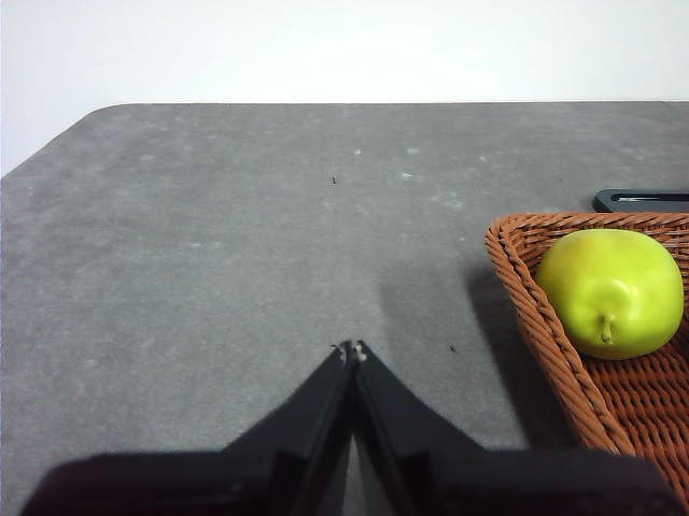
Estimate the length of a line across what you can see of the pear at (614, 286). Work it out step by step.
Physical size ≈ 7.2 cm
Endpoints: (579, 230), (655, 351)
Apparent size = sqrt((655 - 579)^2 + (351 - 230)^2) = 143 px
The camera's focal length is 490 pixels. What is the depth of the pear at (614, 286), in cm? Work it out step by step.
Depth = focal length * physical size / apparent size = 490 * 7.2 / 143 = 24.7 cm
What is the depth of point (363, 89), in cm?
72.8
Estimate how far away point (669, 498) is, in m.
0.05
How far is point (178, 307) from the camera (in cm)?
33.3
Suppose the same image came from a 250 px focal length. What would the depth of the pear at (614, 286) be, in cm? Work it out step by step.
Depth = focal length * physical size / apparent size = 250 * 7.2 / 143 = 12.6 cm
